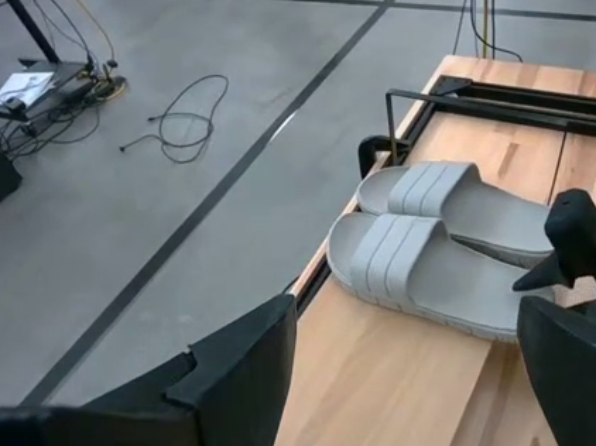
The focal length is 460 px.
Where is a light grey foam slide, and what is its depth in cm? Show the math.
Position in the image: (398, 263)
Edges: (425, 317), (450, 238)
Apparent size = √((450 − 425)² + (317 − 238)²) = 83 px
Physical size ≈ 9.4 cm
Distance = focal length × physical size ÷ apparent size = 460 × 9.4 ÷ 83 = 52.1 cm
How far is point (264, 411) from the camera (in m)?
0.084
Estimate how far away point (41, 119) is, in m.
2.734
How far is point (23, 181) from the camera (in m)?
2.447
